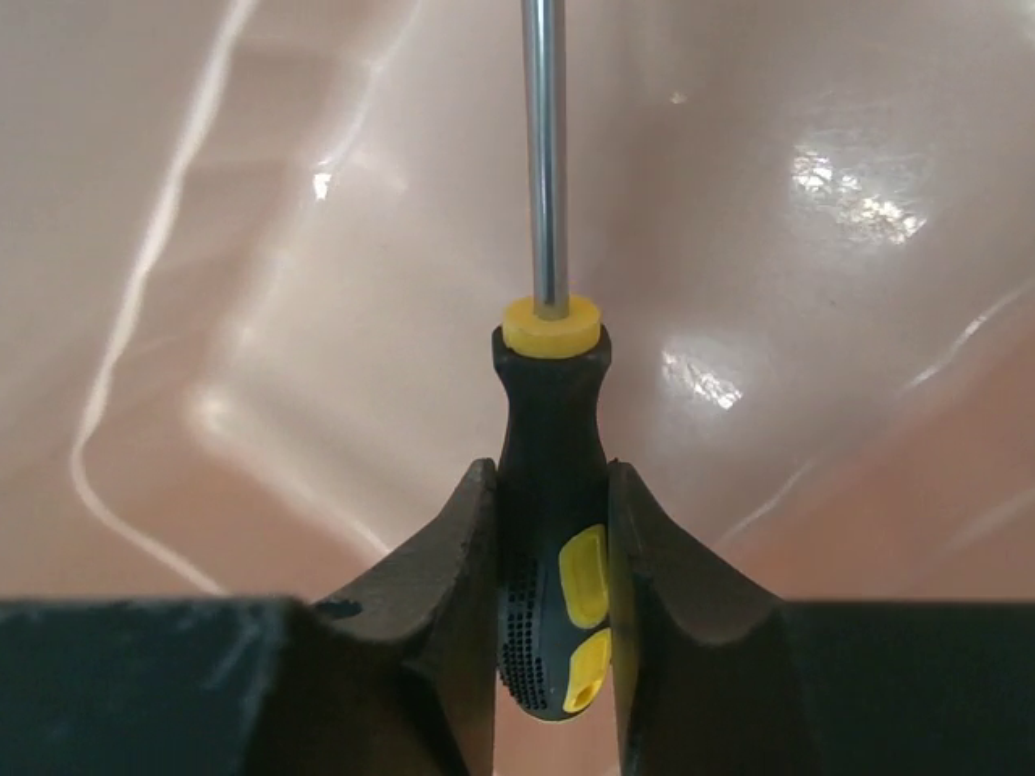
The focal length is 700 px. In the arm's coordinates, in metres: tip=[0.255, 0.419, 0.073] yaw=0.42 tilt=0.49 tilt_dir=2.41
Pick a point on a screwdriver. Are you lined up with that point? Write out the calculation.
Screwdriver: pixel (547, 404)
Where the gripper would land: (559, 477)
Error right in the picture ≈ 0.002 m
Error up in the picture ≈ 0.025 m
Picture right, in the arm's axes = (cos(yaw), sin(yaw)) = (cos(0.42), sin(0.42)) = (0.913, 0.408)
Picture up, in the arm's axes = (-sin(yaw), cos(yaw)) = (-0.408, 0.913)
Move = error right × picture right + error up × picture up = 0.002 × (0.913, 0.408) + 0.025 × (-0.408, 0.913) = (-0.008, 0.024) m
Goal = tip + move = (0.255, 0.419) + (-0.008, 0.024) = (0.247, 0.443) m
Distance to move = √((-0.008)² + 0.024²) = 0.025 m
Lined up (within 0.02 m)? 0.025 ≥ 0.02, so no
